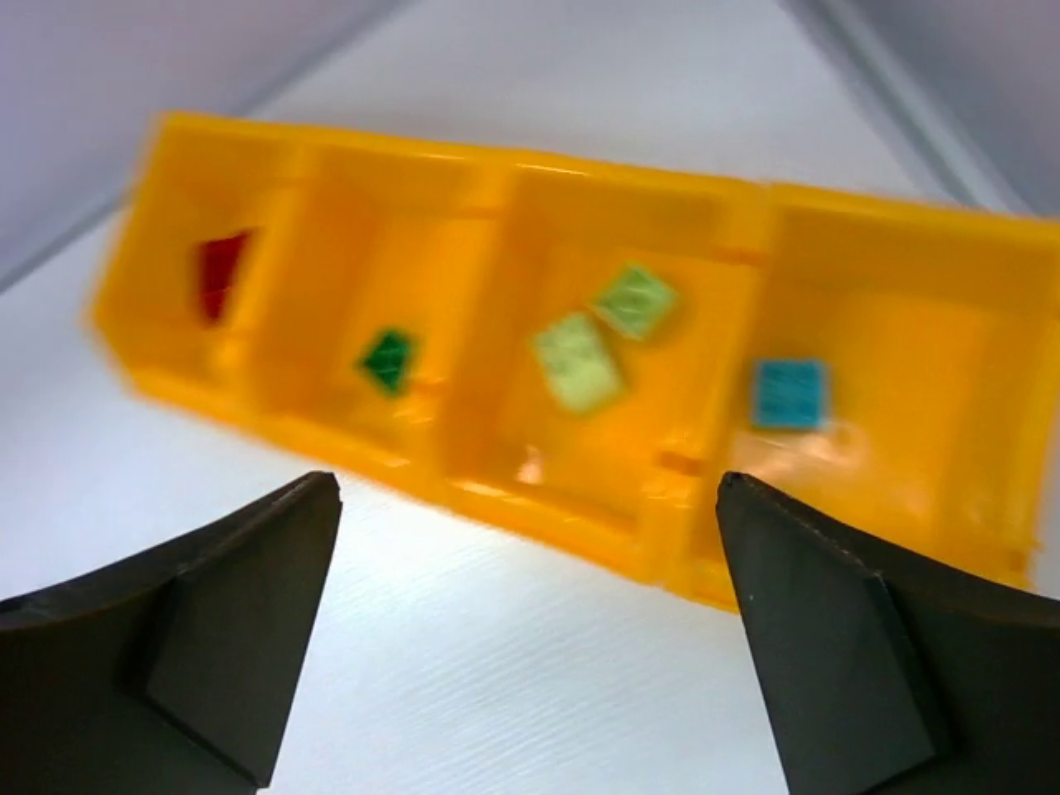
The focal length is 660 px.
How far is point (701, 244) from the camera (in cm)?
32.4
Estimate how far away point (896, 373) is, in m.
0.305
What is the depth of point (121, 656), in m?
0.073
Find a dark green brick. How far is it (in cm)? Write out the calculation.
Pixel: (390, 358)
Endpoints: (375, 383), (408, 334)
Apparent span = √((408 - 375)² + (383 - 334)²) = 59 px
True span ≈ 3.4 cm
Distance = focal length × true span / apparent span = 660 × 3.4 / 59 = 38.0 cm
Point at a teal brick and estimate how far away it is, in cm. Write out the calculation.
Pixel: (787, 396)
Endpoints: (752, 395), (830, 395)
Apparent span = 830 - 752 = 78 px
True span ≈ 3.5 cm
Distance = focal length × true span / apparent span = 660 × 3.5 / 78 = 29.6 cm
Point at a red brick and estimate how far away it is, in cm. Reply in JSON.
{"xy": [221, 270], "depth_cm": 40.4}
